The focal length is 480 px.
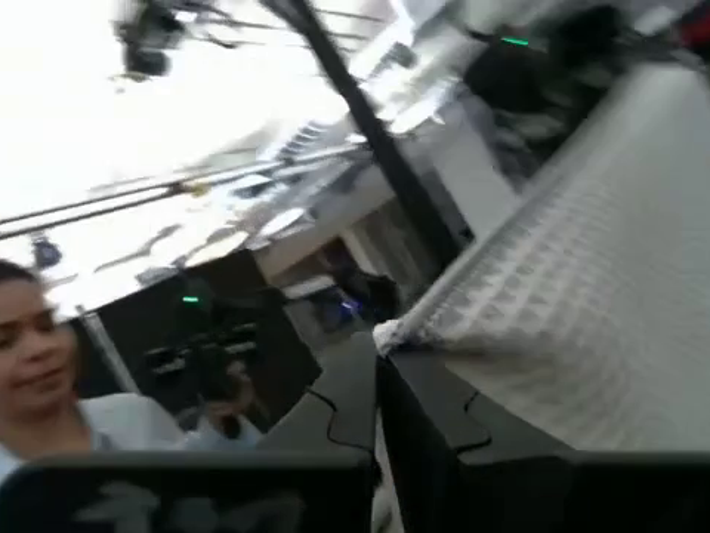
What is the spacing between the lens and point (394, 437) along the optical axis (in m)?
0.087

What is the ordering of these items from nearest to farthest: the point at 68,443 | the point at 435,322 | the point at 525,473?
the point at 525,473
the point at 435,322
the point at 68,443

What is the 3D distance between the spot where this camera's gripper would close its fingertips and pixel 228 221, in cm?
440.9

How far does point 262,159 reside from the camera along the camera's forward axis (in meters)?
4.469

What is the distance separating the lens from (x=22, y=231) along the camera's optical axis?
129.69 inches

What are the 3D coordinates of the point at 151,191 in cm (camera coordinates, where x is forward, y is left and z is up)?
(390.1, 170.8, 62.5)

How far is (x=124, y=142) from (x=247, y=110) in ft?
3.552

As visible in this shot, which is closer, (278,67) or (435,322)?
(435,322)

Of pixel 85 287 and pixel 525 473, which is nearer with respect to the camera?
pixel 525 473

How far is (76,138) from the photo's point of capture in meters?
3.086

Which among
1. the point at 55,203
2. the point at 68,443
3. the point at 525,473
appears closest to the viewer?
the point at 525,473

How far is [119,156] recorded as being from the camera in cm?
344.0

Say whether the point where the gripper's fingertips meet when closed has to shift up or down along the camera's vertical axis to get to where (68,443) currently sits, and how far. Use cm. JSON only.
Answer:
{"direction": "down", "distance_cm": 20.1}

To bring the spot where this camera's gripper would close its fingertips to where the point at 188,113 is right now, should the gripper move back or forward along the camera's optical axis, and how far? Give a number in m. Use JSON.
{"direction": "forward", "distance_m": 3.497}

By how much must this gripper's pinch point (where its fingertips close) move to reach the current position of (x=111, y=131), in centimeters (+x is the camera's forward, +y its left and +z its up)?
(313.1, 171.2, 96.7)

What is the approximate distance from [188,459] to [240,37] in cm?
388.5

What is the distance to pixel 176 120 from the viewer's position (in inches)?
141.20

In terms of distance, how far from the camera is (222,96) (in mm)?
3743

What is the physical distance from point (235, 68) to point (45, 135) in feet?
4.718

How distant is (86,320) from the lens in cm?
203.9

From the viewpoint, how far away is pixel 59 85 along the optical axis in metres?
2.744

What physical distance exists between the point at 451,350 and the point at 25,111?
3.418 m

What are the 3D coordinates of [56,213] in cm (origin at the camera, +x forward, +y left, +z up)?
(341.5, 222.1, 39.1)

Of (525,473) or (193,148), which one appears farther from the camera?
(193,148)

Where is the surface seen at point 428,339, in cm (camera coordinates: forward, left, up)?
(9.7, -1.5, -1.5)

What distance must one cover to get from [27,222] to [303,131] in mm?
2457

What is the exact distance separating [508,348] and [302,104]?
4.647 metres
